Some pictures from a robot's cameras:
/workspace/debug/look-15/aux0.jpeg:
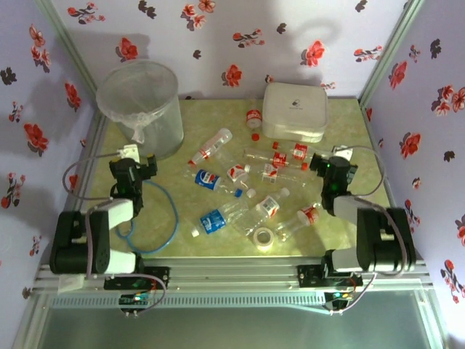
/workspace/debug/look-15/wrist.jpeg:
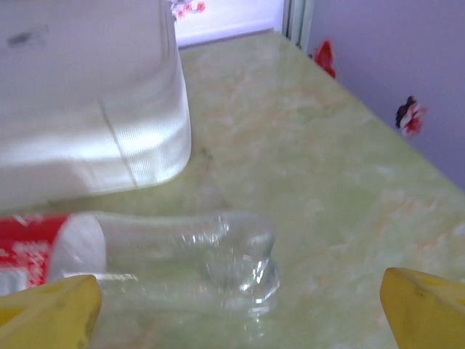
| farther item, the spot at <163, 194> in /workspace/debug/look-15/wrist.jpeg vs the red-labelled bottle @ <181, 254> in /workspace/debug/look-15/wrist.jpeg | the spot at <163, 194> in /workspace/debug/look-15/wrist.jpeg |
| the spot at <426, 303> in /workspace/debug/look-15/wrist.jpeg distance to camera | 7.2 centimeters |
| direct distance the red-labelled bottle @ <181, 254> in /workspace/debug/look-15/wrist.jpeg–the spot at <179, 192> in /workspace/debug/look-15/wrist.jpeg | 6.1 centimeters |
